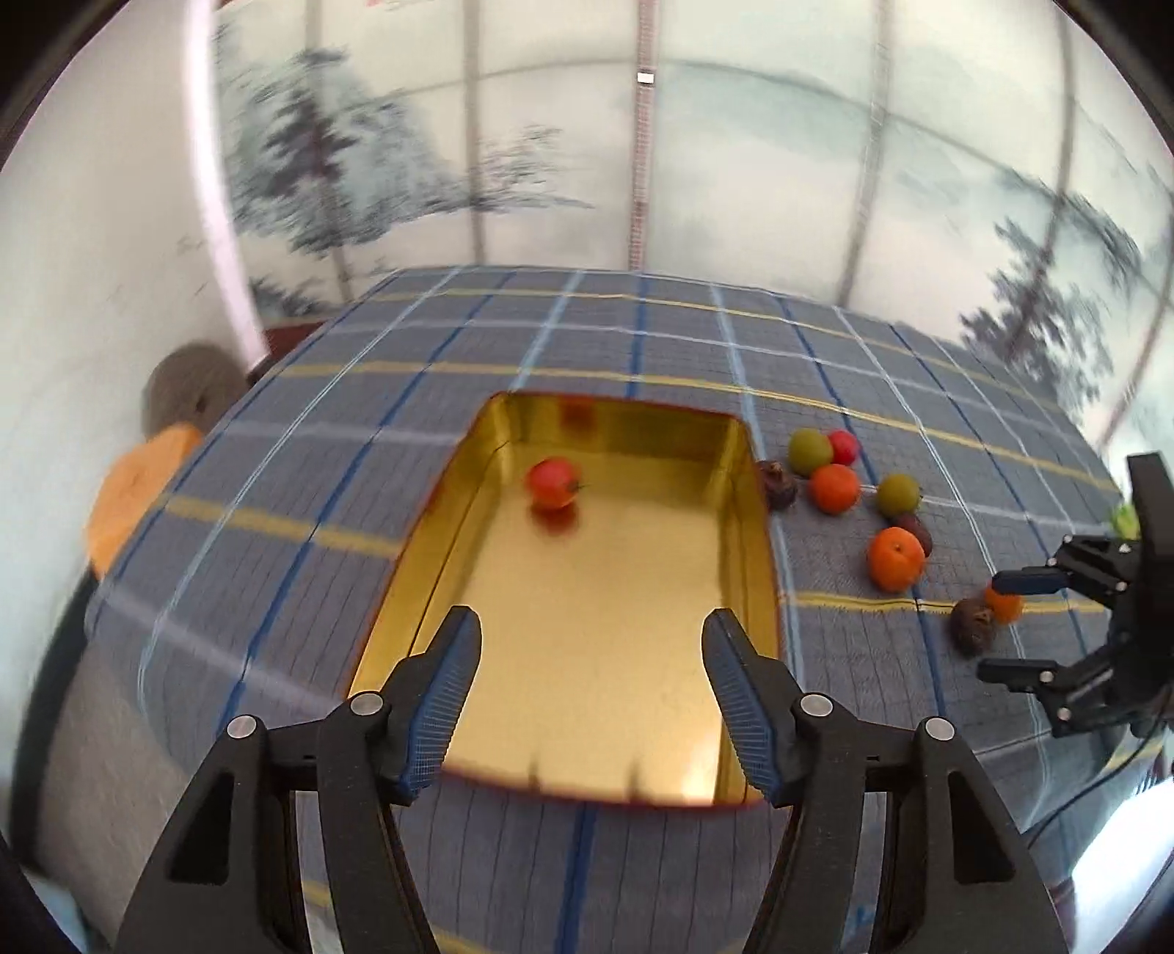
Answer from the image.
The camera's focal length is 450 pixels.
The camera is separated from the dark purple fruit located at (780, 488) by 0.28 m.
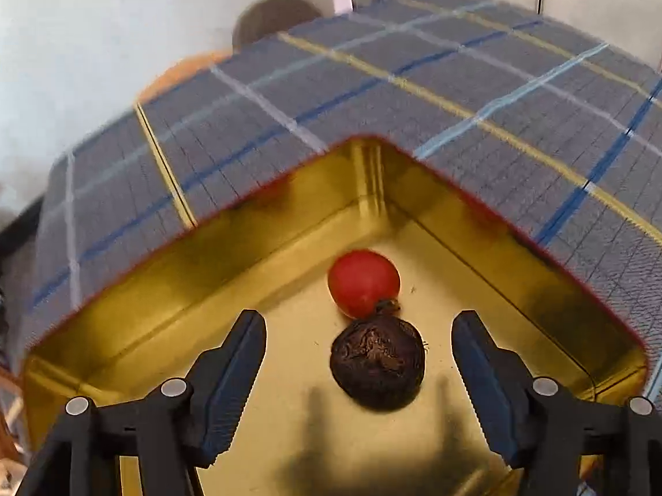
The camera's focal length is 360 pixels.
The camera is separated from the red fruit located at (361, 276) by 0.15 m.
